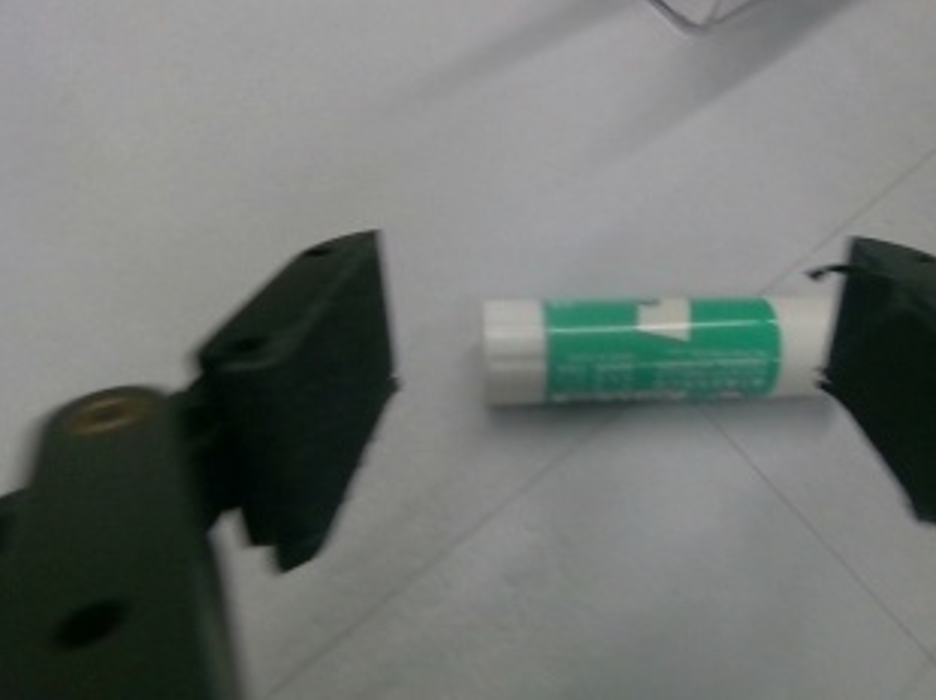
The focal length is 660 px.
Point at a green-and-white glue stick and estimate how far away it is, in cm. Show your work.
Position in the image: (677, 348)
Opposite edges: (657, 298), (659, 398)
Size in pixels = sqrt((659 - 657)^2 + (398 - 298)^2) = 100 px
Actual size ≈ 2.3 cm
Depth = focal length * actual size / size in pixels = 660 * 2.3 / 100 = 15.2 cm
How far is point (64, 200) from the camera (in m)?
0.170
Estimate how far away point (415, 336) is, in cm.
16.7
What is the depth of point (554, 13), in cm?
22.3
